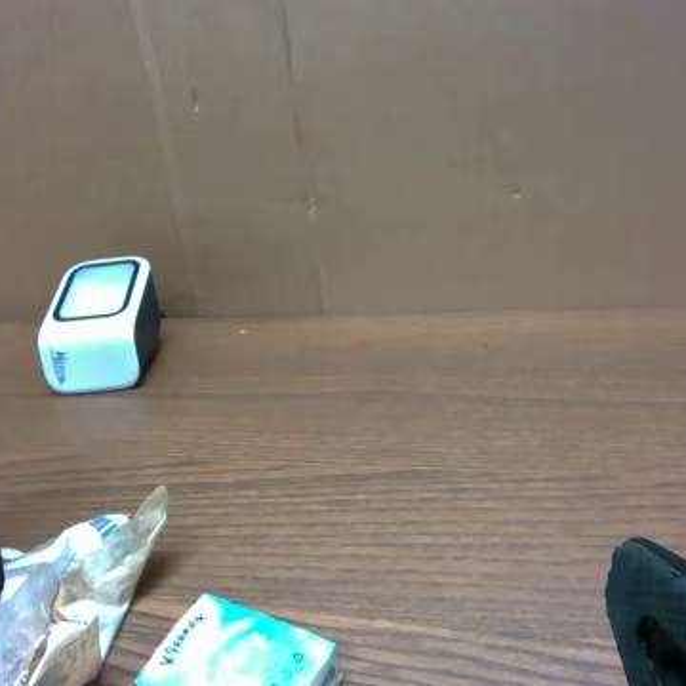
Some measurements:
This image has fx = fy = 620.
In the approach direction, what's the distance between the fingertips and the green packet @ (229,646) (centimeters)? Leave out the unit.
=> 11.4
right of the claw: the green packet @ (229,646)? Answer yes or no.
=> No
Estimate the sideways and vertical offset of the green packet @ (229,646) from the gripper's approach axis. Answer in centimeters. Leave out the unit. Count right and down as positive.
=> [-3.7, 15.9]
